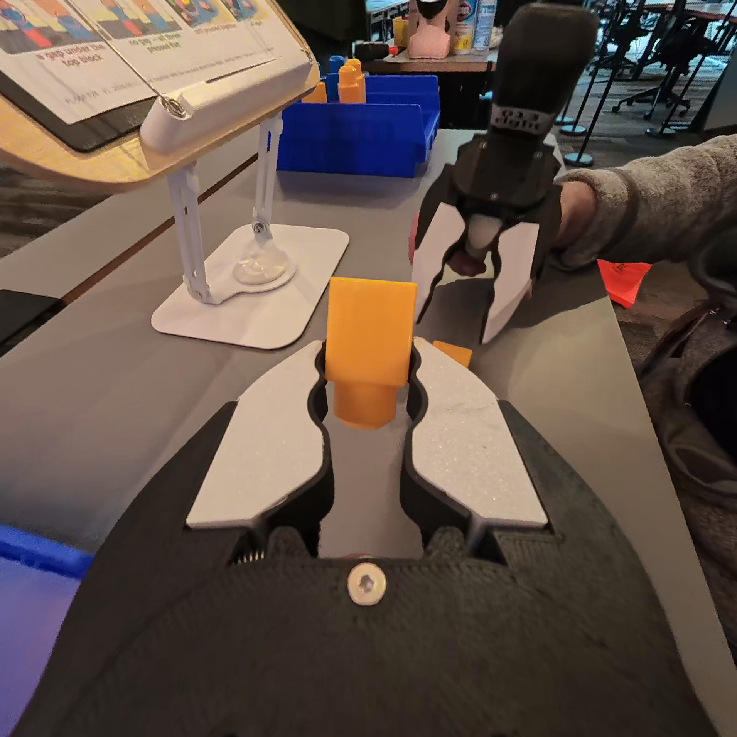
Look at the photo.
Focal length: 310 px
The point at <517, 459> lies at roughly 7.4 centimeters from the camera.
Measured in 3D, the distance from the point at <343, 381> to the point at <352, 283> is 3.6 centimeters.
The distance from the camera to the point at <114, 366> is 29.2 centimeters.
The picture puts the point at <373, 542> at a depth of 19.3 centimeters.
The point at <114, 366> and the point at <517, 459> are 35.0 centimeters apart.
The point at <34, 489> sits 22.1 centimeters from the camera.
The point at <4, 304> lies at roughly 35.7 centimeters from the camera.
